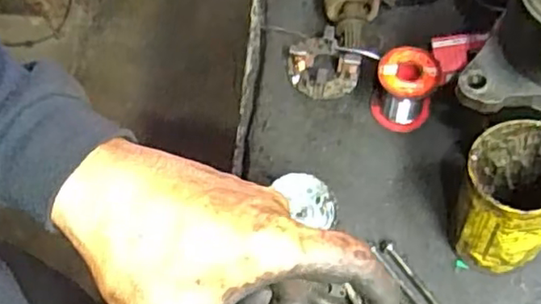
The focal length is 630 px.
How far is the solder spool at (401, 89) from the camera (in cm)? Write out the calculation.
Endpoints: (405, 45), (405, 133)
Real span: about 7.8 cm
Span in the image = 133 - 45 = 88 px
Depth = focal length * real span / span in the image = 630 * 7.8 / 88 = 55.8 cm
